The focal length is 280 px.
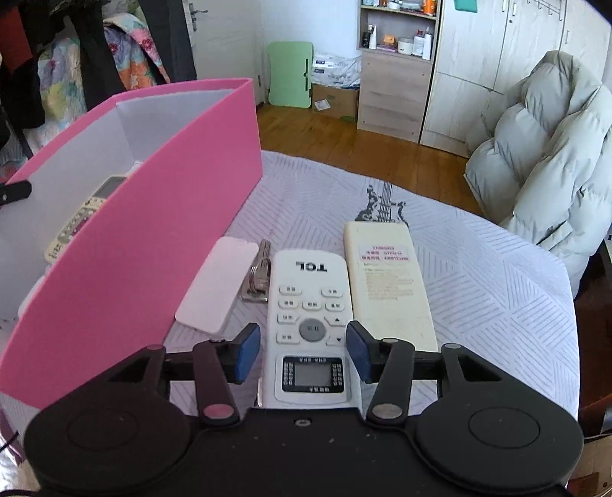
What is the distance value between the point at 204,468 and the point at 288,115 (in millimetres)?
2354

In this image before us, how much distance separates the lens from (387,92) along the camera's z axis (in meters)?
1.568

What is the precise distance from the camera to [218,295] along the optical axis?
20.5 centimetres

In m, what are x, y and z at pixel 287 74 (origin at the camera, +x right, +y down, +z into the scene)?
(-0.129, -1.575, 1.956)

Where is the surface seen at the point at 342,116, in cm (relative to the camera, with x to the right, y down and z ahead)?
(30.0, -113.5, 193.0)

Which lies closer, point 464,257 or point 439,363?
point 439,363

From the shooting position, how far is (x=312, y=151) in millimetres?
1681

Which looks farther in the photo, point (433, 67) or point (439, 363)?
point (433, 67)

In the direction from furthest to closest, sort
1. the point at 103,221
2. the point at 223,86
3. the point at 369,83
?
the point at 369,83 → the point at 223,86 → the point at 103,221

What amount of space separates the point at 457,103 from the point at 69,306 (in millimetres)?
1985

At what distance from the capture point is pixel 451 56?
1.170m

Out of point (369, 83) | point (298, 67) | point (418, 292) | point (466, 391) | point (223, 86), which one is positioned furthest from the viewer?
point (298, 67)

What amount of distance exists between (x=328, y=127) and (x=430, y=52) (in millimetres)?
921

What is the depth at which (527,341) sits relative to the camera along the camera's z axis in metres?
0.176

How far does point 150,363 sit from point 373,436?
6.7 cm

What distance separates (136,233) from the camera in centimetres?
13.9

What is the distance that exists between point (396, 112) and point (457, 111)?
0.426 meters

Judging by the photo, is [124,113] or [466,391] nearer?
[466,391]

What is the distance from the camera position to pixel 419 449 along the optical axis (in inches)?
1.77

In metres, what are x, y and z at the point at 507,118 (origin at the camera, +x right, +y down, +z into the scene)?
(0.639, -0.465, 0.631)

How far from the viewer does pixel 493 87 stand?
118.1cm

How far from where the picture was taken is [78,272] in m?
0.102

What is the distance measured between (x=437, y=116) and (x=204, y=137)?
188.1 cm
